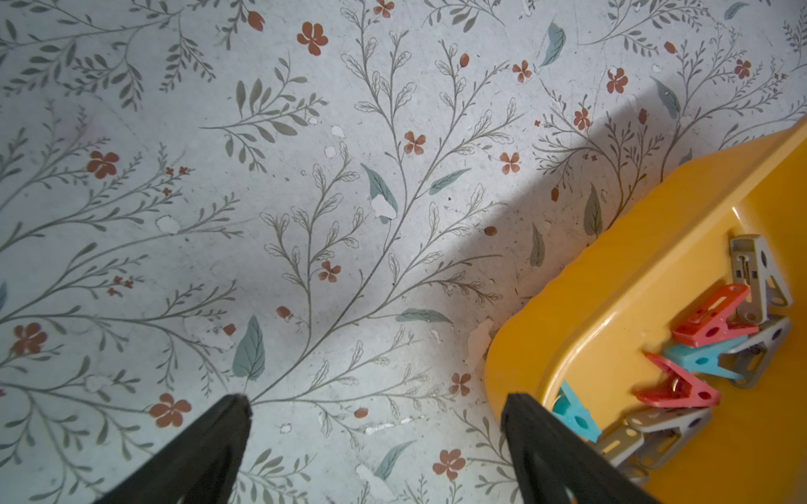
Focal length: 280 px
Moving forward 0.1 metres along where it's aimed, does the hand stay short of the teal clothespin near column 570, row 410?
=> no
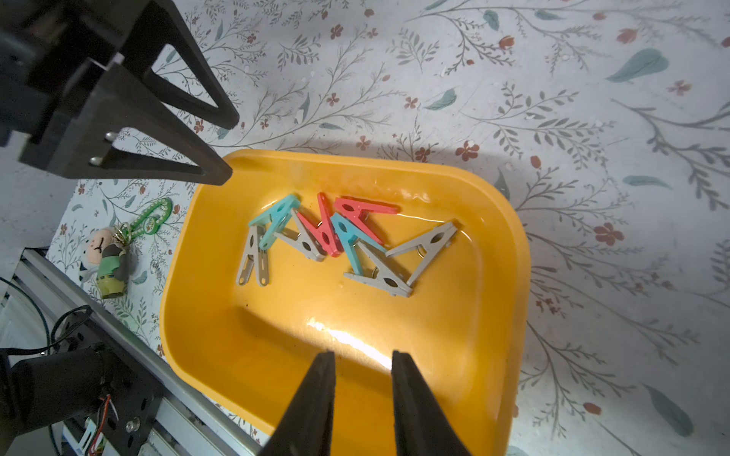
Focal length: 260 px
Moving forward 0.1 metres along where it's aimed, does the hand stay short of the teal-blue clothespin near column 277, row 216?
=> yes
